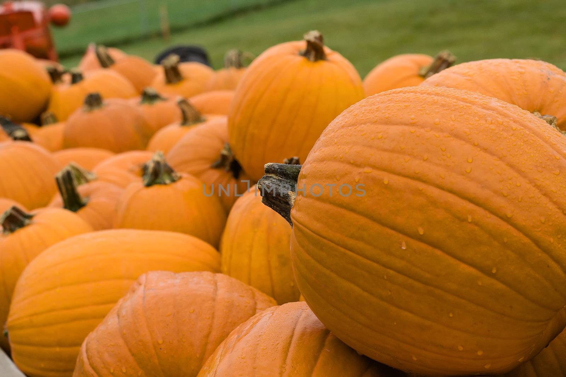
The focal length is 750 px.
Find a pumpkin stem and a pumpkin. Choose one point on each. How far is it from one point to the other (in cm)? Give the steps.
Pumpkin stem: pixel (280, 186), depth ≈ 91.5 cm
Pumpkin: pixel (289, 102), depth ≈ 126.5 cm
Difference across the image ≈ 14.3 cm
Depth difference = 126.5 - 91.5 = 35.0 cm
Straight-line distance = sqrt(difference across the image^2 + depth difference^2) = sqrt(14.3^2 + 35.0^2) = 37.8 cm
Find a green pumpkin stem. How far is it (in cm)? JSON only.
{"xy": [69, 190], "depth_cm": 145.3}
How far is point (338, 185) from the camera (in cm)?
85.2
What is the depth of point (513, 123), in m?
0.841
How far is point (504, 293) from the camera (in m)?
0.809
